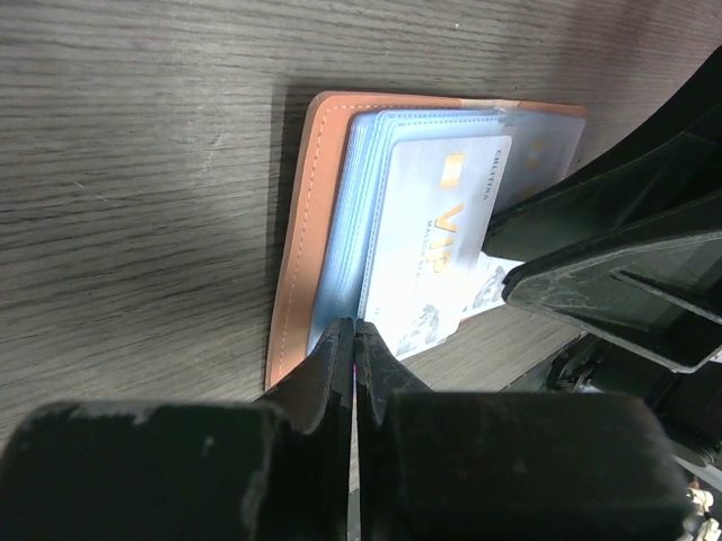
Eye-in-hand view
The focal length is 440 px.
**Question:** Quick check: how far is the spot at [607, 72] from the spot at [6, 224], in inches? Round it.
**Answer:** ~9in

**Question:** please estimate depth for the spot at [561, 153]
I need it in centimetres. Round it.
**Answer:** ~20cm

